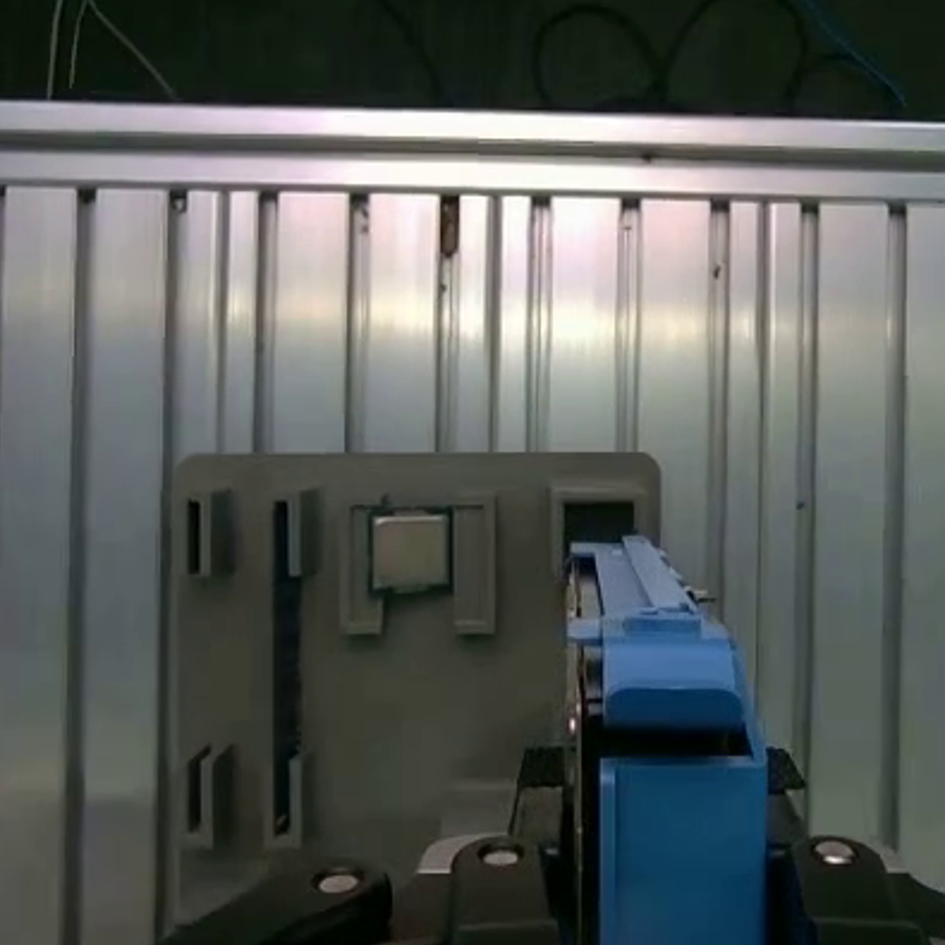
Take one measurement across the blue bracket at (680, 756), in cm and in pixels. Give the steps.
Real span ≈ 2.1 cm
Endpoints: (601, 764), (763, 749)
Apparent span = √((763 - 601)² + (764 - 749)²) = 163 px
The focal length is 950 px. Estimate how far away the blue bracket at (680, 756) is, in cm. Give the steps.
Distance from the camera = focal length × real span / apparent span = 950 × 2.1 / 163 = 12.2 cm
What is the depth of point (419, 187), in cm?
41.9
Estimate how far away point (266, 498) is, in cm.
40.6
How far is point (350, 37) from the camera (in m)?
1.261
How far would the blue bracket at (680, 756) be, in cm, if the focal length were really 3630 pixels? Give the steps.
Distance from the camera = focal length × real span / apparent span = 3630 × 2.1 / 163 = 46.8 cm
